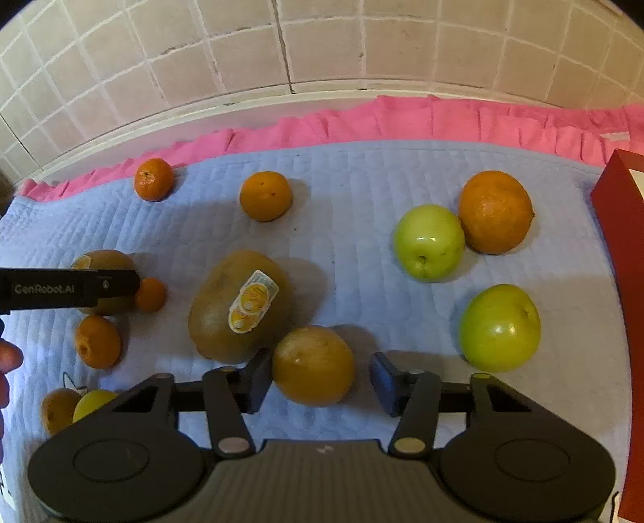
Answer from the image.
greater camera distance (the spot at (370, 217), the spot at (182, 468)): spot at (370, 217)
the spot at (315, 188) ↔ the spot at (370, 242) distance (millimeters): 66
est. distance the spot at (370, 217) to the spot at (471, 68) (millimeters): 216
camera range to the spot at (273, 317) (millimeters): 157
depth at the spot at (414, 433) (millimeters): 59
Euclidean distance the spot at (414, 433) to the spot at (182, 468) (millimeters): 50
